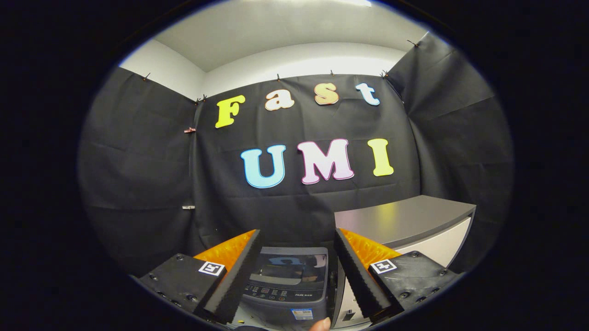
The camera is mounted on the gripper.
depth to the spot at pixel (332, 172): 0.953m
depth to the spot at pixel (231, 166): 1.004m
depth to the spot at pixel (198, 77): 1.165m
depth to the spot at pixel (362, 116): 0.985m
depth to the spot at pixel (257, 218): 0.942m
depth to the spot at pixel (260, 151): 1.006m
